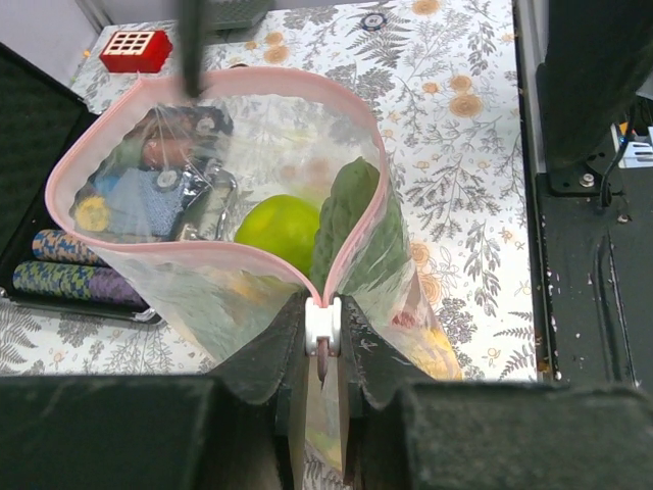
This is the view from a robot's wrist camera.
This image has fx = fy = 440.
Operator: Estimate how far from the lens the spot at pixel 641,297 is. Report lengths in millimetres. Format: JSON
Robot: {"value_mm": 403}
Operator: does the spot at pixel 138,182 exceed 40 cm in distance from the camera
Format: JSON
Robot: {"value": false}
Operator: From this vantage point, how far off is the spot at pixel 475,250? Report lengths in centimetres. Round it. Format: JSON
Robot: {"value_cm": 46}
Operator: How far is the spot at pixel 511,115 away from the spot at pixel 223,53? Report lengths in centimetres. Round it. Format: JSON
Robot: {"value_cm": 45}
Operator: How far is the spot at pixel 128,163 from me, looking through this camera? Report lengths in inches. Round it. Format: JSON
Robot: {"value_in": 9}
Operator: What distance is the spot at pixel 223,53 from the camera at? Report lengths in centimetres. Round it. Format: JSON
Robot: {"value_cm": 70}
